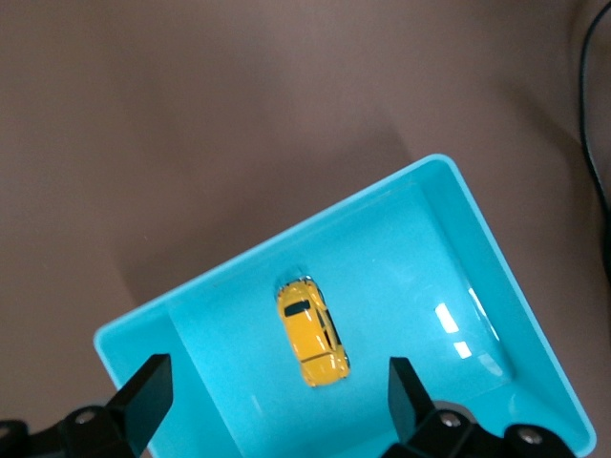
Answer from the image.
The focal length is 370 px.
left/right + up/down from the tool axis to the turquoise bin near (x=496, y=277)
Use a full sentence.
The gripper is lined up with the turquoise bin once it moves 15.4 cm to the right and 1.1 cm up.

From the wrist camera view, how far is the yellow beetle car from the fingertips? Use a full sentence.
The separation between the fingertips and the yellow beetle car measures 18.8 cm.

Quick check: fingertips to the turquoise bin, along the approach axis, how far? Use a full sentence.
Depth-wise, along the approach, the turquoise bin lies in front of the fingers by 11.3 cm.

